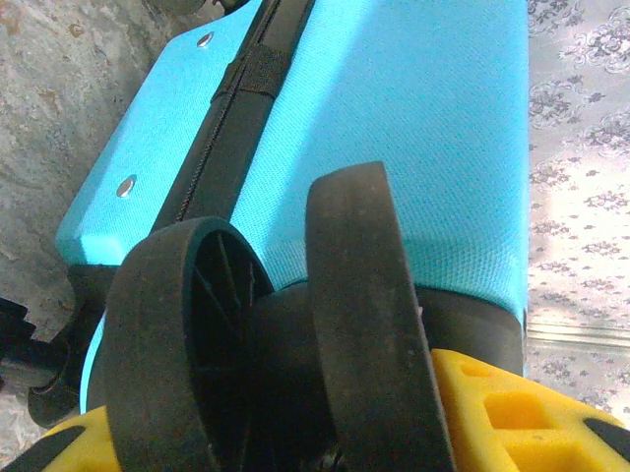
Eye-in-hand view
What is the depth value of the wheel at column 354, row 315?
A) 5.4cm
B) 3.0cm
Answer: A)
Estimate the camera's range to the point at column 66, row 196.
A) 21.8cm
B) 12.1cm
C) 6.7cm
D) 39.3cm
Answer: A)
What's the camera's distance to the point at column 83, row 89?
A) 22.7cm
B) 46.3cm
Answer: A)
Is the point at column 337, row 290 more than 10cm from where the picture was taken?
A) No
B) Yes
Answer: A)
